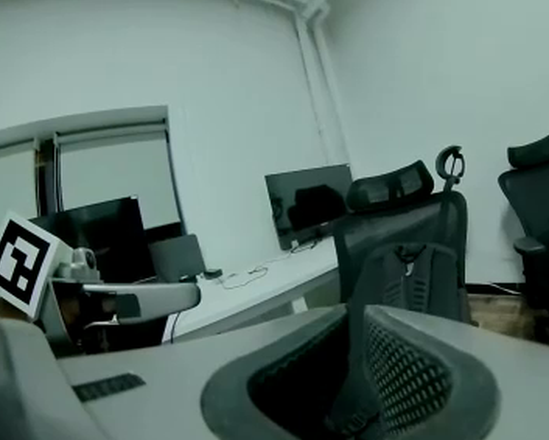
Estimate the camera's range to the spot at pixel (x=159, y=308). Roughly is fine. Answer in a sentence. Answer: The spot at pixel (x=159, y=308) has a depth from the camera of 18 centimetres.
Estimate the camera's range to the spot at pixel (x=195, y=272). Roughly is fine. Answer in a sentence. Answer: The spot at pixel (x=195, y=272) has a depth from the camera of 139 centimetres.
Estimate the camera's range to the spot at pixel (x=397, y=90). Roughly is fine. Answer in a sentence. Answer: The spot at pixel (x=397, y=90) has a depth from the camera of 157 centimetres.
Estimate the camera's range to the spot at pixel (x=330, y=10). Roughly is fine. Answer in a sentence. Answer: The spot at pixel (x=330, y=10) has a depth from the camera of 192 centimetres.
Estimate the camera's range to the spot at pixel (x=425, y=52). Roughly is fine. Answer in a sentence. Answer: The spot at pixel (x=425, y=52) has a depth from the camera of 127 centimetres.
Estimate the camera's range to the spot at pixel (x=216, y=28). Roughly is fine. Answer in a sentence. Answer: The spot at pixel (x=216, y=28) has a depth from the camera of 165 centimetres.
